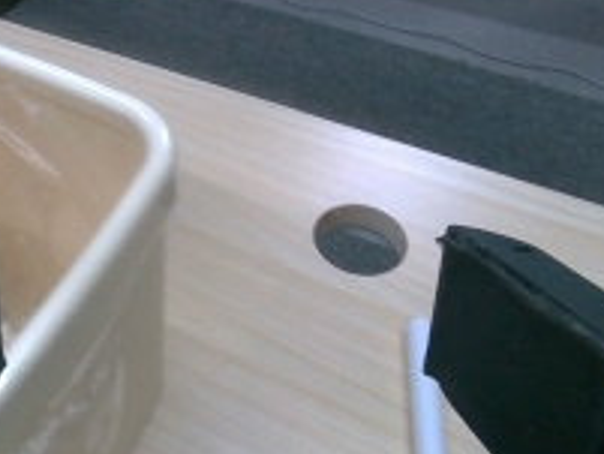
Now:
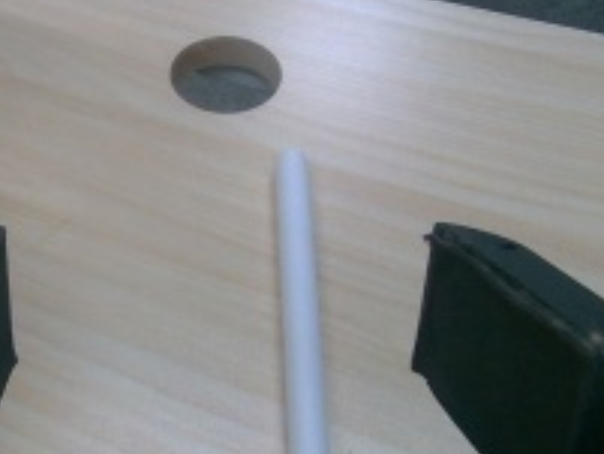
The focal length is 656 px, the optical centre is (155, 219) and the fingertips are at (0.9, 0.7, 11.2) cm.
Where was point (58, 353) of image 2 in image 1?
out of view
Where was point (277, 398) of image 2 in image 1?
out of view
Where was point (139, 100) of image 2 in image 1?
[288, 256]
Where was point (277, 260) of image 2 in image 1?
[410, 411]
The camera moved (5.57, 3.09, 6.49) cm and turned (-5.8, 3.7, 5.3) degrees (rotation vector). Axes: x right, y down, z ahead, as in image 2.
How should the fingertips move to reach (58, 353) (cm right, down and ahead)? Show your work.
Match in image 1: out of view, so can't triangulate
Depth ≈ 22.3 cm
Right of the camera = (x - centre x) × depth / focal length = (58 - 155) × 22.3 / 656 = -3.3 cm
Down from the camera = (y - centre y) × depth / focal length = (353 - 219) × 22.3 / 656 = 4.6 cm
Offset = (right, down, depth) - fingertips = (-3.3, 4.6, 22.3) - (0.9, 0.7, 11.2) = (-4.2, 3.9, 11.1) cm
Would the fingertips close on that exact spot? no
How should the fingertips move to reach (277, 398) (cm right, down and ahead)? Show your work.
Match in image 1: out of view, so can't triangulate
Depth ≈ 21.1 cm
Right of the camera = (x - centre x) × depth / focal length = (277 - 155) × 21.1 / 656 = 3.9 cm
Down from the camera = (y - centre y) × depth / focal length = (398 - 219) × 21.1 / 656 = 5.8 cm
Offset = (right, down, depth) - fingertips = (3.9, 5.8, 21.1) - (0.9, 0.7, 11.2) = (3.0, 5.1, 9.9) cm
Would the fingertips close on that exact spot? no
